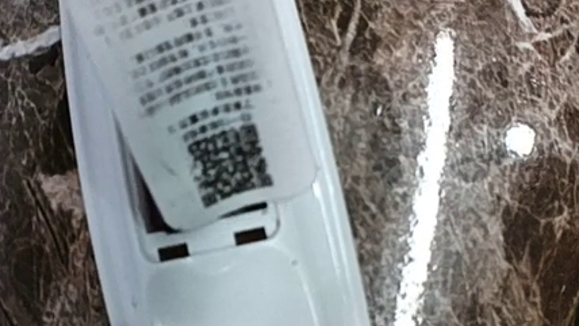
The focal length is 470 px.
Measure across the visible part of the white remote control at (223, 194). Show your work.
Physical size ≈ 4.6 cm
Edges: (90, 224), (335, 169)
Size in the image = √((335 - 90)² + (224 - 169)²) = 251 px
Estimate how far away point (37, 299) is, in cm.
9.8
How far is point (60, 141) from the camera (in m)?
0.100
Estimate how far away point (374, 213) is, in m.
0.098
